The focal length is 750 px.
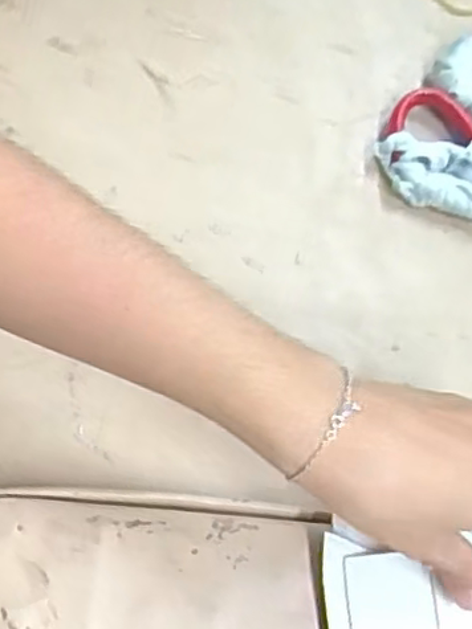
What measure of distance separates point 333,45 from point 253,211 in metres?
0.122

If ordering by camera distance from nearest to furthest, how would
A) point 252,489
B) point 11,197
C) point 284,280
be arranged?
point 11,197 < point 252,489 < point 284,280

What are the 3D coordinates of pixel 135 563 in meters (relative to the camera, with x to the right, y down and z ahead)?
(-0.048, 0.122, 0.351)

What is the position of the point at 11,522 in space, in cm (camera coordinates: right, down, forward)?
(-11.1, 10.3, 35.0)

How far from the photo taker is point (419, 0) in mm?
537

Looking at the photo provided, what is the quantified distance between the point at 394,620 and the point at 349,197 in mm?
250

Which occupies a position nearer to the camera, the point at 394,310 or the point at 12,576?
the point at 12,576

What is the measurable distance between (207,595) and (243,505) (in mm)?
51

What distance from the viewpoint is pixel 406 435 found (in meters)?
0.293

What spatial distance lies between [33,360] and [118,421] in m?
0.060

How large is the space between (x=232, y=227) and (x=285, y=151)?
2.35 inches

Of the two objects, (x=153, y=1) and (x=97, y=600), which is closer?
(x=97, y=600)

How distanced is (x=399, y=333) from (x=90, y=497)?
204mm

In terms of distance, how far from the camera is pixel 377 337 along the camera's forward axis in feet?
1.481

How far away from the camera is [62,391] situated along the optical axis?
41.3 centimetres

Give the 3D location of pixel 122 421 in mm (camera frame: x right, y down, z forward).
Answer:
(-63, 60, 411)

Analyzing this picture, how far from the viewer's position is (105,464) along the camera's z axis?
1.317ft

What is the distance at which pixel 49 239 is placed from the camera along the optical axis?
294mm

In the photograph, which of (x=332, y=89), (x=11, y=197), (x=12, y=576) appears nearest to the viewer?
(x=11, y=197)

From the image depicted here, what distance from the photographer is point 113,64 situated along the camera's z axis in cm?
48.8

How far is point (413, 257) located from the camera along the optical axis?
47.6 centimetres

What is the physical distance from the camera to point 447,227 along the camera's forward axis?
486 millimetres

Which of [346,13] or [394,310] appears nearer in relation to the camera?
[394,310]
